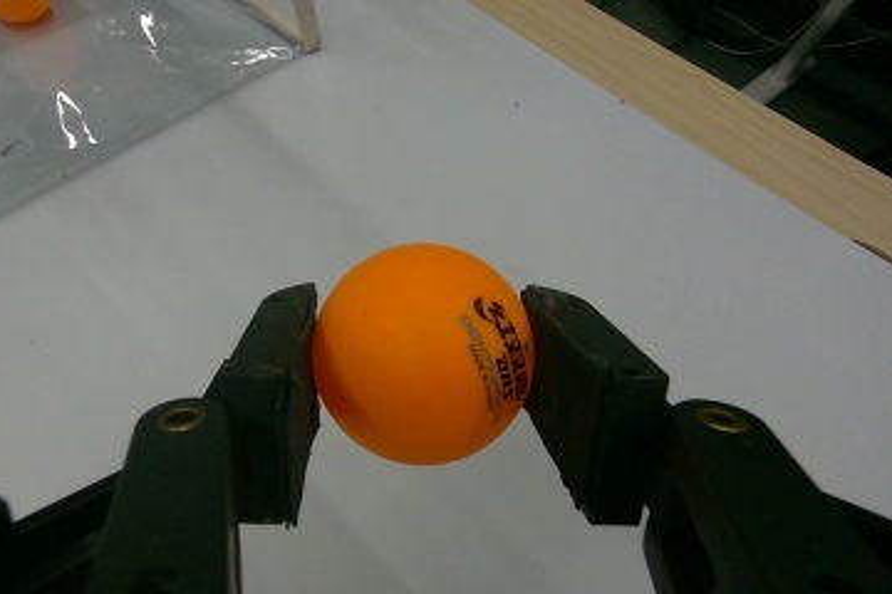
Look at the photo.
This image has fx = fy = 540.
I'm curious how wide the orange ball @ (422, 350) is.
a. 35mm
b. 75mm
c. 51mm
a
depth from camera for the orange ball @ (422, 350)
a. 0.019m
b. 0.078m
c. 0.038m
b
